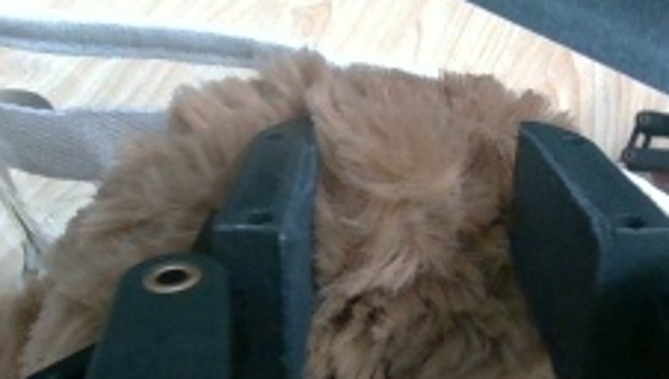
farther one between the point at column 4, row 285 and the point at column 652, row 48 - The point at column 652, row 48.
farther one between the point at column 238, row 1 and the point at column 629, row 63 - The point at column 629, row 63.
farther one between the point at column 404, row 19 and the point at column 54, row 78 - The point at column 404, row 19.
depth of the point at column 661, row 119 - 34.3 centimeters.
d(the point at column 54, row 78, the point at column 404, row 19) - 22.9 centimeters.
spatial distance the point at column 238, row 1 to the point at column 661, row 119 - 27.4 centimeters.
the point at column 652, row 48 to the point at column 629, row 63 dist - 8.4 centimeters.
